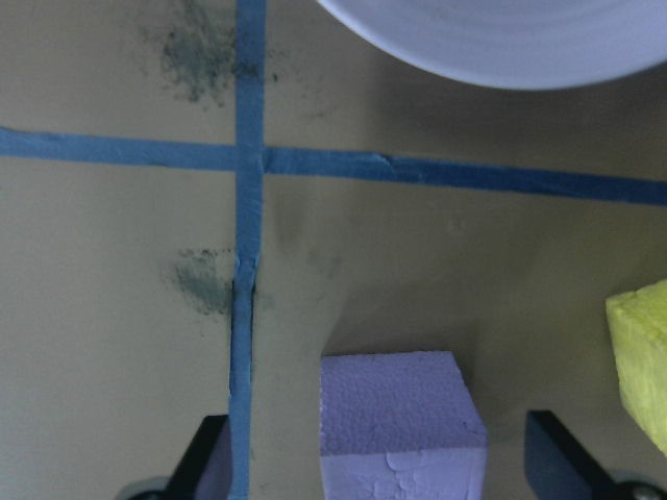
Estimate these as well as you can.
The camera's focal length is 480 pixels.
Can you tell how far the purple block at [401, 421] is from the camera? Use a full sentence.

The purple block at [401, 421] lies at roughly 17.3 centimetres from the camera.

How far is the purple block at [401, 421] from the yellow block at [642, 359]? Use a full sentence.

The real-world distance between the purple block at [401, 421] and the yellow block at [642, 359] is approximately 10.0 centimetres.

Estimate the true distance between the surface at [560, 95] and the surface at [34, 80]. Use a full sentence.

Taking depth into account, the surface at [560, 95] and the surface at [34, 80] are 18.8 centimetres apart.

